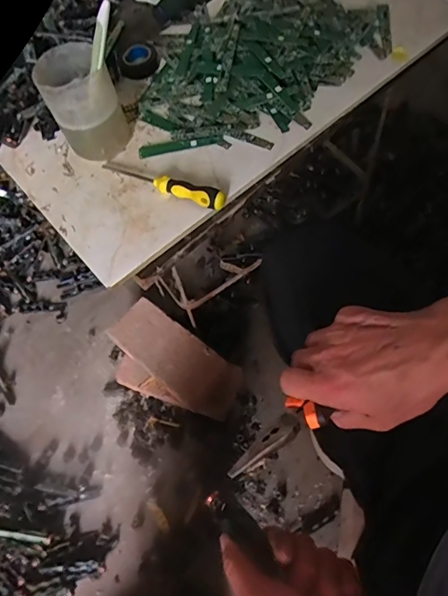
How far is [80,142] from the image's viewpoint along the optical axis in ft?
1.71

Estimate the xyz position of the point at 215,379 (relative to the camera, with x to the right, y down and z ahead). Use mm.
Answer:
(-14, 139, 776)

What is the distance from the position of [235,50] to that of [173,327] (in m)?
0.45

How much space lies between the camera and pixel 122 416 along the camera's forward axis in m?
0.82

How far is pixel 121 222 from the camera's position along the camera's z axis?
49.2 centimetres

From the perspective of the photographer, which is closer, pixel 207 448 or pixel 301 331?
pixel 301 331

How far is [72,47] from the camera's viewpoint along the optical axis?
1.567 ft

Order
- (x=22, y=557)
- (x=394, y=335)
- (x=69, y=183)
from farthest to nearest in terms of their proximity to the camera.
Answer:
(x=22, y=557) > (x=69, y=183) > (x=394, y=335)

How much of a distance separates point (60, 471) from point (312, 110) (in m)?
0.70

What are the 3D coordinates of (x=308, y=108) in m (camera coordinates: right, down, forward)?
(0.099, -0.223, 0.536)

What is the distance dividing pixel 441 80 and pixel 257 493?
3.120 ft

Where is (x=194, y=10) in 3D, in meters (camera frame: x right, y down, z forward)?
(-0.042, -0.408, 0.644)

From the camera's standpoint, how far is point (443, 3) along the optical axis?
56.7 cm

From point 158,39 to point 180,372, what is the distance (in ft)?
1.63

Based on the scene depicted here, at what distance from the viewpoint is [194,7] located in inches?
25.34

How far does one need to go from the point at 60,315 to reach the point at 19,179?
0.45m

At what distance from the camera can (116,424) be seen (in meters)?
0.81

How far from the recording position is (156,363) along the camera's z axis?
2.594 ft

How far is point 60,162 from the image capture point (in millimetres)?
538

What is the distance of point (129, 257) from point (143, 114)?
205mm

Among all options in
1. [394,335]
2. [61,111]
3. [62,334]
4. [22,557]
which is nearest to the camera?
[394,335]

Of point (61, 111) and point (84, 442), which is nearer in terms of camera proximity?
point (61, 111)

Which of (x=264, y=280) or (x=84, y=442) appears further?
(x=84, y=442)
